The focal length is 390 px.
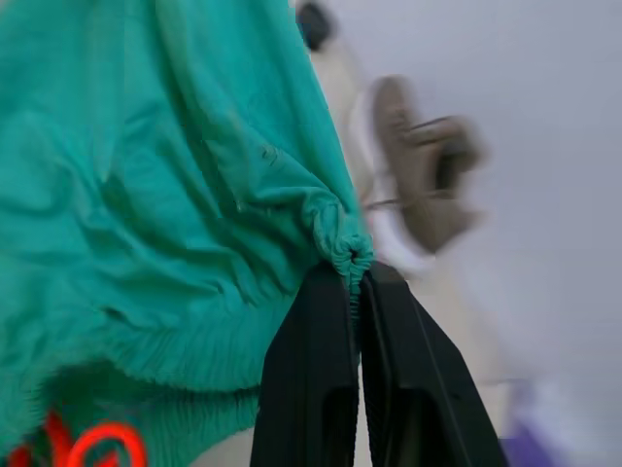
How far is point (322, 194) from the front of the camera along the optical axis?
9.6 cm

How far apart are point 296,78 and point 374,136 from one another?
1.224 ft

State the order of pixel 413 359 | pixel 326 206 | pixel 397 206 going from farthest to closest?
pixel 397 206 → pixel 326 206 → pixel 413 359

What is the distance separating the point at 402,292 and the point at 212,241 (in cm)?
6.0

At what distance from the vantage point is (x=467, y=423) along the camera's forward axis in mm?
58

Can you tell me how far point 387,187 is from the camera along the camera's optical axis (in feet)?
1.43

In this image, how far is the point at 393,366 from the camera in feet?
0.21

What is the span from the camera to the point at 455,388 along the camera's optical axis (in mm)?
62

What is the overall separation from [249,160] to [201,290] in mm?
40

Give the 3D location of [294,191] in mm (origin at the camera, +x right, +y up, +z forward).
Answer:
(-3, 11, 101)

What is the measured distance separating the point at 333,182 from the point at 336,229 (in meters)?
0.01

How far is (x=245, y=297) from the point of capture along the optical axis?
0.11 metres

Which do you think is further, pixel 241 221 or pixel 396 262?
pixel 396 262

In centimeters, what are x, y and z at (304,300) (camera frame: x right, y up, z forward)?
(0.0, -1.3, 7.5)

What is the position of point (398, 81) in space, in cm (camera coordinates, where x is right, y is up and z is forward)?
(12.9, 21.3, 53.4)

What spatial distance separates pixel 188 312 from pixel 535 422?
0.51m

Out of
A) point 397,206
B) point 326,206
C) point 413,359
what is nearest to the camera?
point 413,359

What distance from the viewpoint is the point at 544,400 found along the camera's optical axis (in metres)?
0.51

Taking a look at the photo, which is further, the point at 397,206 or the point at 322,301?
the point at 397,206

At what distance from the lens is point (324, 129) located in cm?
10.7

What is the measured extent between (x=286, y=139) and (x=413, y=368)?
7.4 centimetres

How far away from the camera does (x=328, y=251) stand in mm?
88

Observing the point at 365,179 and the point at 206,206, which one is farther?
the point at 365,179
